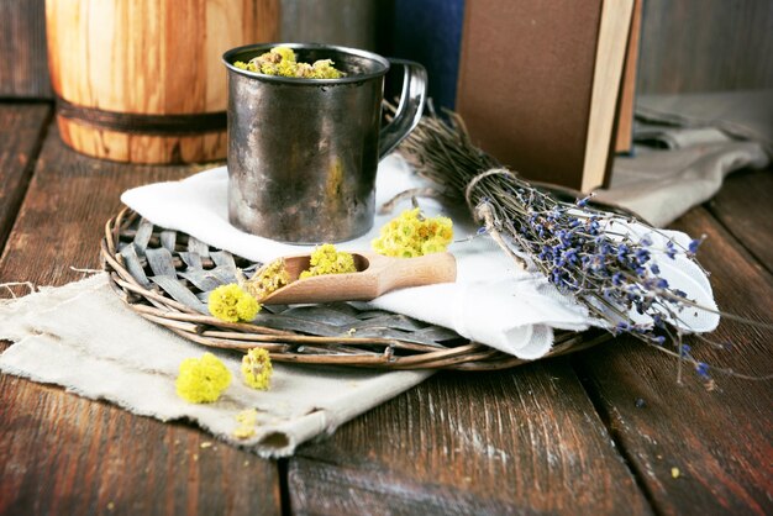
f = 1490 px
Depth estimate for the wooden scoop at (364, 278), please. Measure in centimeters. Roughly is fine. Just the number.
74
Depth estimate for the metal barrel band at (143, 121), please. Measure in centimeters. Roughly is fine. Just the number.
98
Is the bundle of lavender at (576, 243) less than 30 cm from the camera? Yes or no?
no
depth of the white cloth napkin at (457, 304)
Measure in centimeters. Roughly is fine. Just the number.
72
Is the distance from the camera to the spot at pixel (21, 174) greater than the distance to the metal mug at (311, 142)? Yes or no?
yes
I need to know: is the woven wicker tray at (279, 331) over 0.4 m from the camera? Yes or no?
yes
